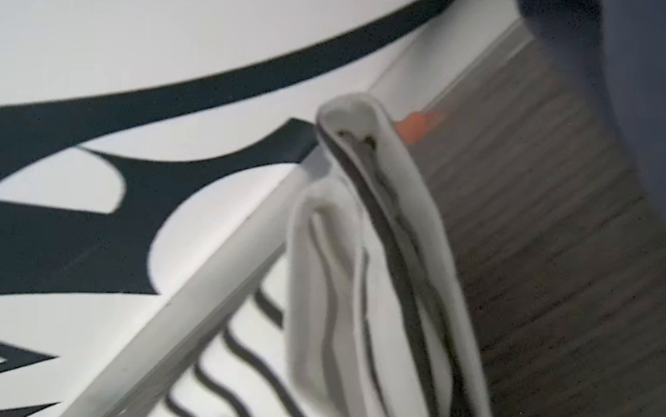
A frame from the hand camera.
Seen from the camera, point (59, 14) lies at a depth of 0.136 meters.
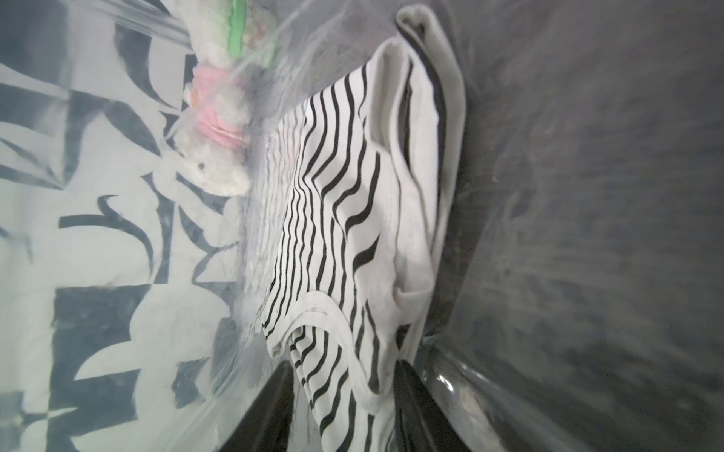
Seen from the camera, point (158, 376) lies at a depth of 0.527 meters.
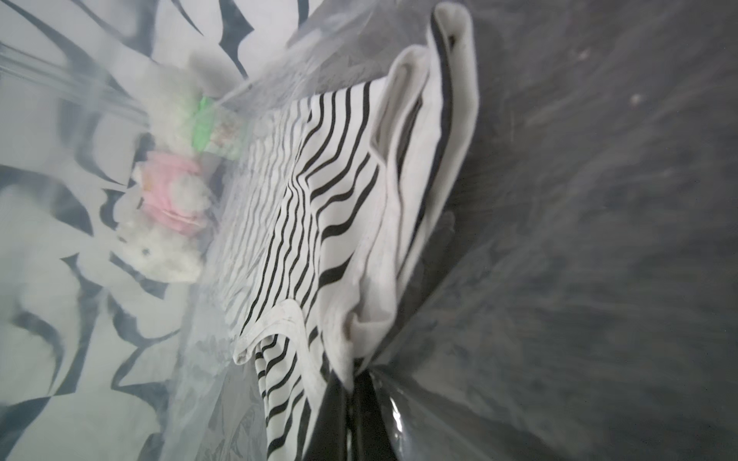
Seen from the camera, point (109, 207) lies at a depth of 0.466 meters.
